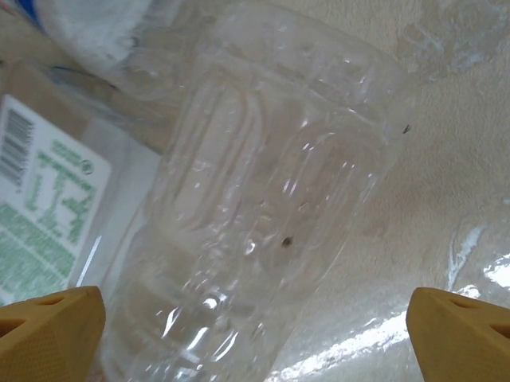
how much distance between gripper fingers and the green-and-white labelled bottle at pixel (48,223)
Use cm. About 8.5cm.
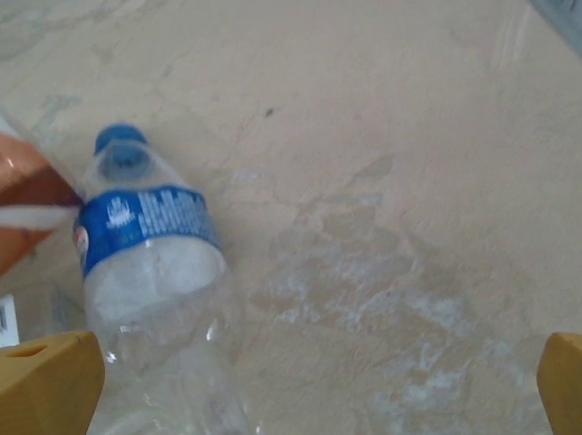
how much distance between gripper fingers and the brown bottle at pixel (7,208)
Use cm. About 14.2cm.
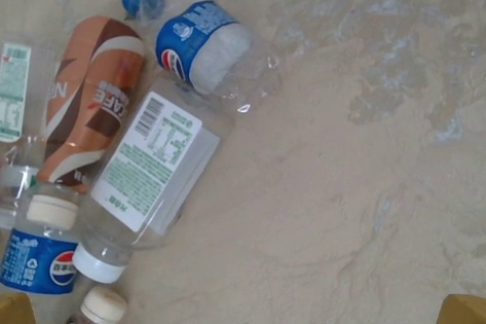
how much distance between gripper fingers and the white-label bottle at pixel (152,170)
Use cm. About 21.0cm.
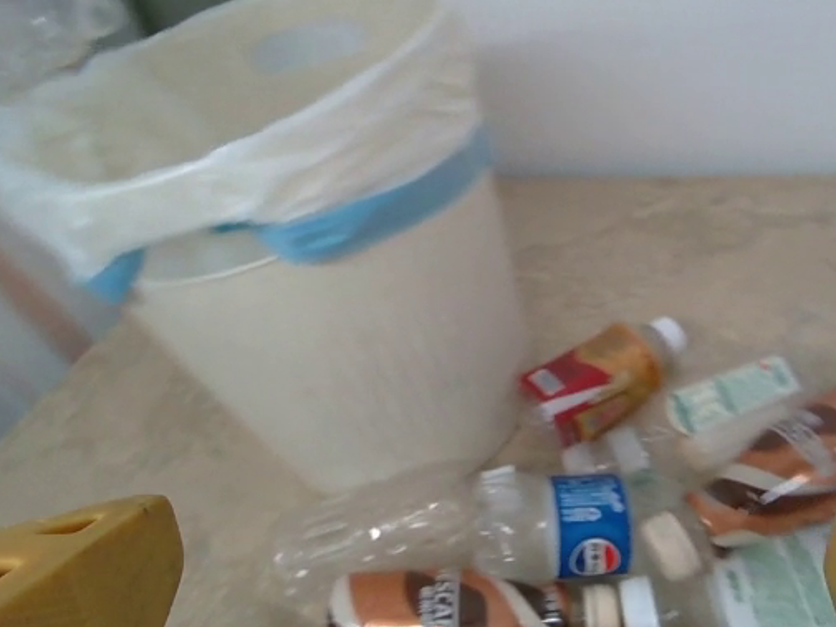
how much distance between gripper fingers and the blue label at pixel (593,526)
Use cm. About 28.9cm.
